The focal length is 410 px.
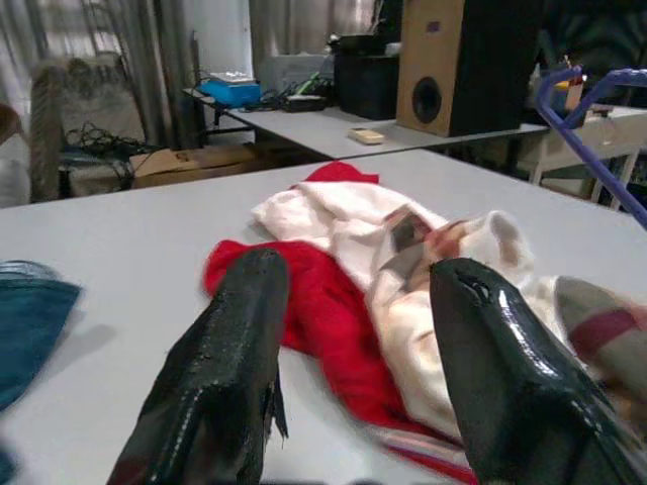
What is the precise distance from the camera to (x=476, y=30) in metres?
0.910

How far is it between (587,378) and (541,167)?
4.208ft

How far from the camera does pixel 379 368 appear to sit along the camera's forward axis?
11.67 inches

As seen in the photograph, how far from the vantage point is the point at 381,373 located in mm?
293

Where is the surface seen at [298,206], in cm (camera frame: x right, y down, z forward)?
(-3.7, -5.6, 56.2)

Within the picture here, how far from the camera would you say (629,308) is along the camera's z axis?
0.252 m

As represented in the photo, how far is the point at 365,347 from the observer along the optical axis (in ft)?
1.050

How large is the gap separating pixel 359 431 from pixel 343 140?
81.9 centimetres

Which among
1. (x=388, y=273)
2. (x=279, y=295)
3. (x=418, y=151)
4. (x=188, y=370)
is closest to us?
(x=188, y=370)

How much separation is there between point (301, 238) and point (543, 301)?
286 millimetres

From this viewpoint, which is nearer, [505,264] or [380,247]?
[505,264]

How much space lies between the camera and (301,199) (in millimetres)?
577

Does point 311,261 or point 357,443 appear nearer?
point 357,443

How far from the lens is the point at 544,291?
0.934 ft

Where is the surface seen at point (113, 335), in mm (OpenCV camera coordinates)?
(-196, 82, 378)

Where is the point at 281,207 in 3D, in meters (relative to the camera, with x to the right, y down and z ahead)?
(-0.060, -0.054, 0.563)

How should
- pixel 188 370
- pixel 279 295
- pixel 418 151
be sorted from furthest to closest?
pixel 418 151, pixel 279 295, pixel 188 370

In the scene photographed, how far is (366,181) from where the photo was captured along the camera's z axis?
2.313 feet

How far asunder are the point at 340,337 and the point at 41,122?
4.071ft

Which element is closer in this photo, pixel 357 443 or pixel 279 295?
pixel 279 295

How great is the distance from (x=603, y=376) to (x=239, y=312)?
26.6 cm

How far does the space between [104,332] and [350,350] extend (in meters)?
0.234

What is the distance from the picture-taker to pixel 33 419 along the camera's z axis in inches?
11.69
